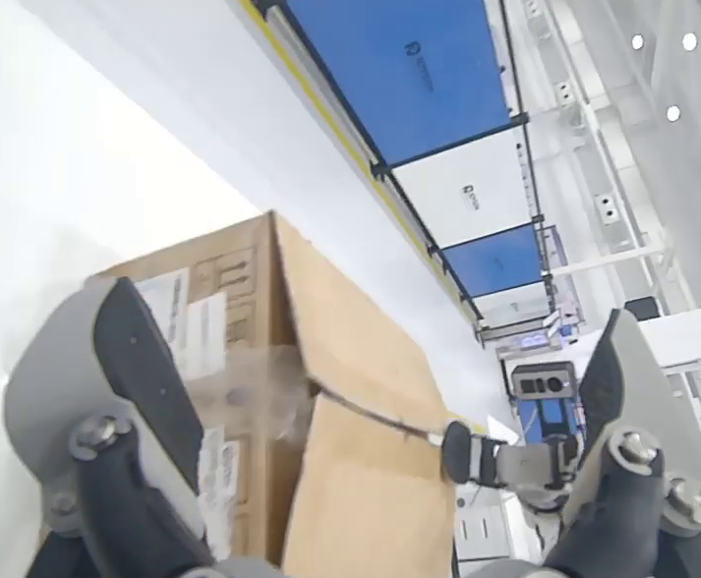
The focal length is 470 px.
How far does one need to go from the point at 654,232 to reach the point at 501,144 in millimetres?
3685

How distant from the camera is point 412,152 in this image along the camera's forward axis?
3484 mm

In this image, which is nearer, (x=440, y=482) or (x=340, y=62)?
(x=440, y=482)

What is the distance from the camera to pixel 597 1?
599.3cm

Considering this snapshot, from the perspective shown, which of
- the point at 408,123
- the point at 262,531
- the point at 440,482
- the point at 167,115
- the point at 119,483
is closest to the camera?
the point at 119,483

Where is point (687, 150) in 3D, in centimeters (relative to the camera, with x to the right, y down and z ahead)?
(429.3, -177.0, 567.2)

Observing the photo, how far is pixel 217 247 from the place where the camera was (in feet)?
1.018

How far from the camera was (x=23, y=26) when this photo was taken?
0.357 metres

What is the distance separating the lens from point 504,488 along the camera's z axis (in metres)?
0.455

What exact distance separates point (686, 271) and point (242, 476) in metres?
6.633

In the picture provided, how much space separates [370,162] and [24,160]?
3410 mm

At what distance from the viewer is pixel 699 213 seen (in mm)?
5546

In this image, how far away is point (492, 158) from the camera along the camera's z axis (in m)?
3.538

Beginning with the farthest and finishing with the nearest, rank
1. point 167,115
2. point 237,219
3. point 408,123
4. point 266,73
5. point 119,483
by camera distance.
point 408,123 > point 266,73 > point 167,115 > point 237,219 > point 119,483

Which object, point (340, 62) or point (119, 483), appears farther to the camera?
point (340, 62)

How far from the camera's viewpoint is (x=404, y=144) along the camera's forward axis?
339.4 cm

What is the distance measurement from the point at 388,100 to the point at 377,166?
620 mm

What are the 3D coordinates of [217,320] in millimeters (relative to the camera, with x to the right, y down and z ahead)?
(-79, 19, 284)

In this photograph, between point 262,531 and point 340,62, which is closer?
point 262,531

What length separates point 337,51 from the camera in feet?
8.908

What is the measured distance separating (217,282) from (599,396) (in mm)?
241

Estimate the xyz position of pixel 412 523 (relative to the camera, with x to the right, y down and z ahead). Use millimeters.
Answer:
(50, 190, 373)

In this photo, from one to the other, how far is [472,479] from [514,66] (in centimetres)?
299.6
